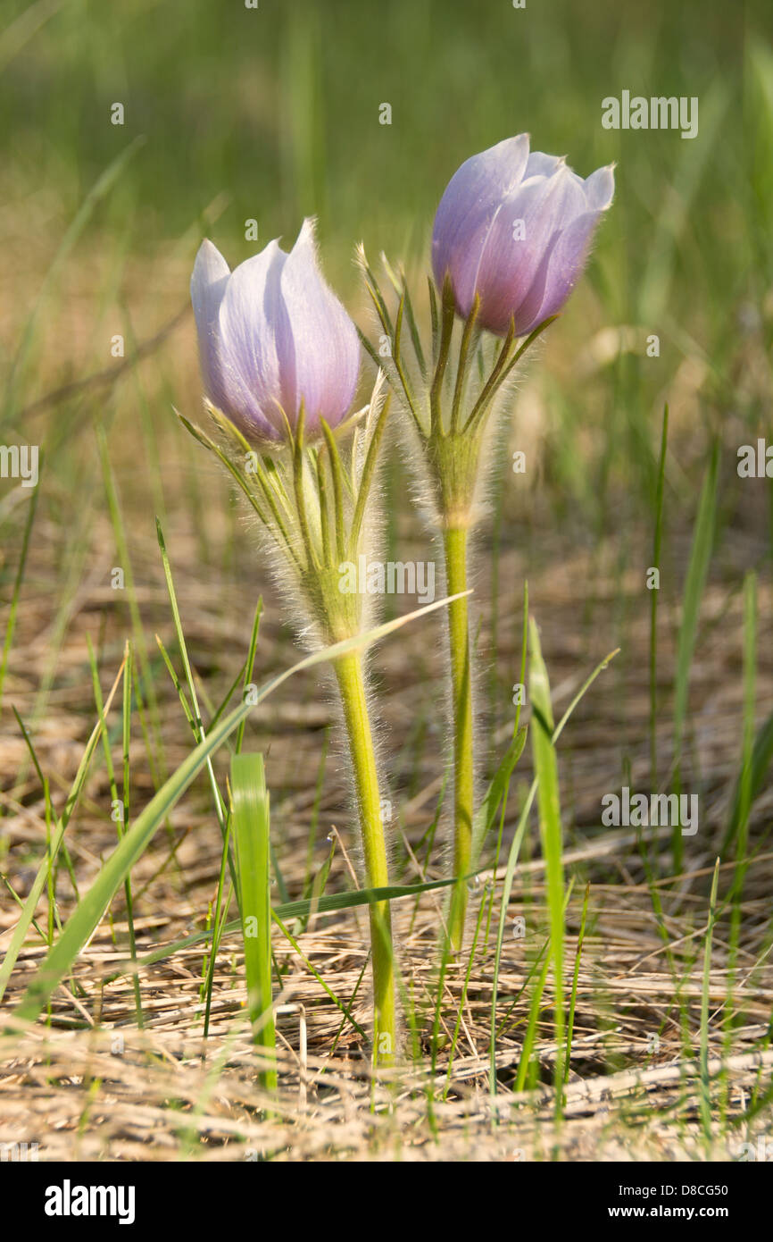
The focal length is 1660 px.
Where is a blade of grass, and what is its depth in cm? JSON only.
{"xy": [149, 830], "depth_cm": 29.1}
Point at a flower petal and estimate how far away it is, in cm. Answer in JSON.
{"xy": [312, 339], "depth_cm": 30.3}
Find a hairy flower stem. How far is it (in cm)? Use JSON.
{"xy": [458, 725], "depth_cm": 34.6}
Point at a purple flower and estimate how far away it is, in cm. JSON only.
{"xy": [273, 339], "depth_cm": 30.2}
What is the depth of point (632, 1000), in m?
0.371
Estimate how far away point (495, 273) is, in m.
0.317
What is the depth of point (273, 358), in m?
0.303
